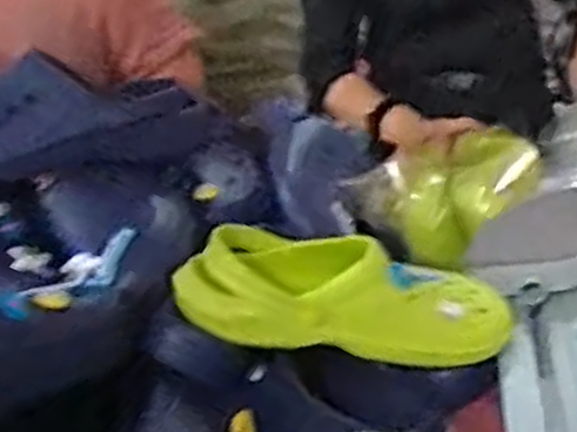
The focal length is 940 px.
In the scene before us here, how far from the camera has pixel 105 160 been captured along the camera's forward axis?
3.179 ft

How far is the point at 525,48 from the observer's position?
155.6 cm

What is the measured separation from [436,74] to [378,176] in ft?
1.583

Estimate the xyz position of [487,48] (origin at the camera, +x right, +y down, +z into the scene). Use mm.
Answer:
(329, -278, 1557)

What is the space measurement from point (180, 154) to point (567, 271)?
0.411 metres

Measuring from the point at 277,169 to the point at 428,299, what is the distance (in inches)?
10.20

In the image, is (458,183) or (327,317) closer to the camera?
(327,317)

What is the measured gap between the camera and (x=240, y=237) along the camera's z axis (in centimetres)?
85.9

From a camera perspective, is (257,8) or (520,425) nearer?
(520,425)

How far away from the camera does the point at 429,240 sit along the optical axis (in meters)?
1.032

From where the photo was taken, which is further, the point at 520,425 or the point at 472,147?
the point at 472,147

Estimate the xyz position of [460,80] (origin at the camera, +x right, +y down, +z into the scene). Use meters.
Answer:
(0.284, -0.225, 1.559)

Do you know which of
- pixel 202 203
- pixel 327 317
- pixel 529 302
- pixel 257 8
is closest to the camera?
pixel 327 317

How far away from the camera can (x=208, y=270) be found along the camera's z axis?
808mm

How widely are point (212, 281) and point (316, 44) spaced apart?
74.5 centimetres

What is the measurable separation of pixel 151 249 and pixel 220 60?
1.664 m

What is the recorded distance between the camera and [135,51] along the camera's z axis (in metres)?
1.585

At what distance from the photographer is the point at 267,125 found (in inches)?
40.40

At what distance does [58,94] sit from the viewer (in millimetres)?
924

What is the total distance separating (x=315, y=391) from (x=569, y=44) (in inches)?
35.62

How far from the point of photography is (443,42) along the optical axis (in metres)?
1.540

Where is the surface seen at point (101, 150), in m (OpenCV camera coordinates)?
(-0.177, -0.061, 0.965)

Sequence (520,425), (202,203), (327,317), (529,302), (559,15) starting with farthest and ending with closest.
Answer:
(559,15) → (202,203) → (529,302) → (327,317) → (520,425)
